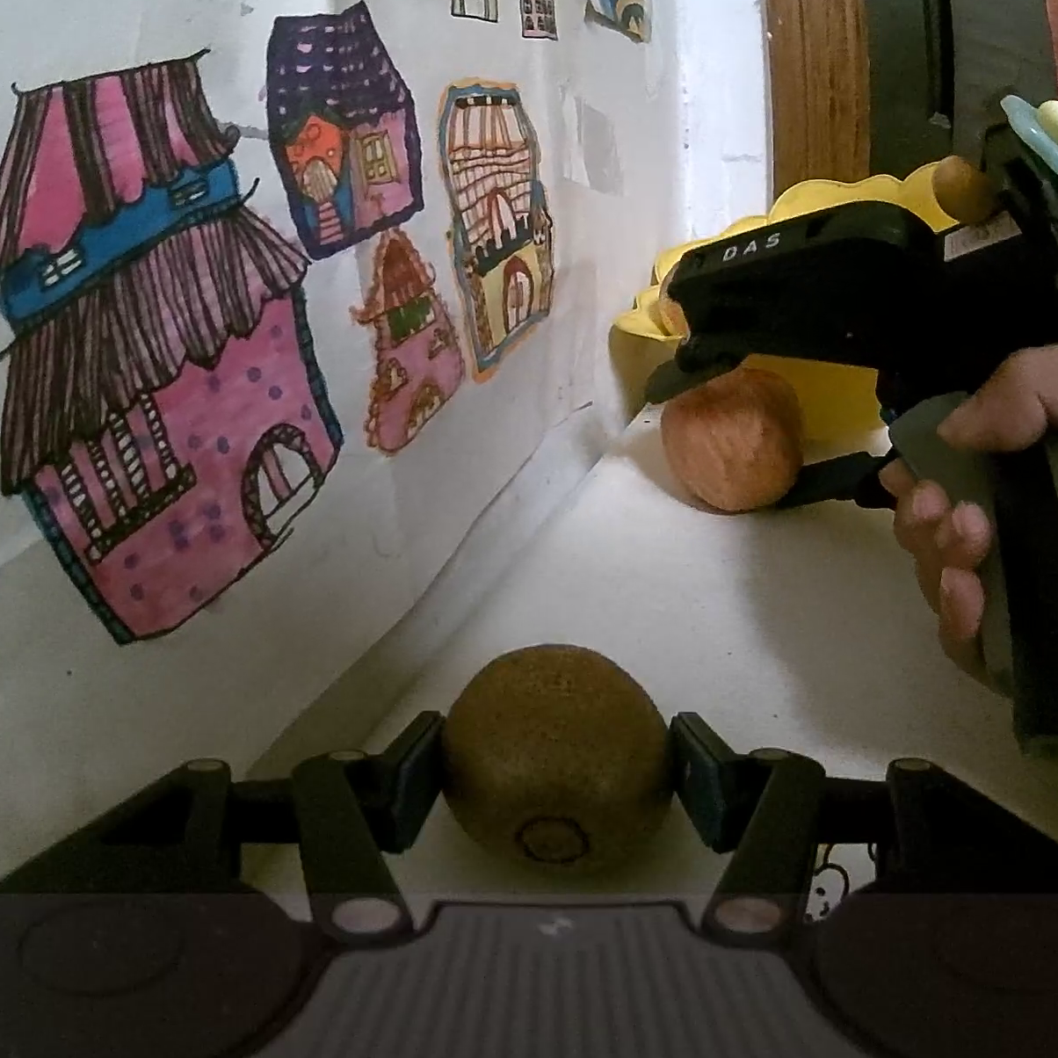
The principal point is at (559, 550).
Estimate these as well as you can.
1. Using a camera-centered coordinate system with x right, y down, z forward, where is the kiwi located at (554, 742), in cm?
0.0, 3.3, 12.1
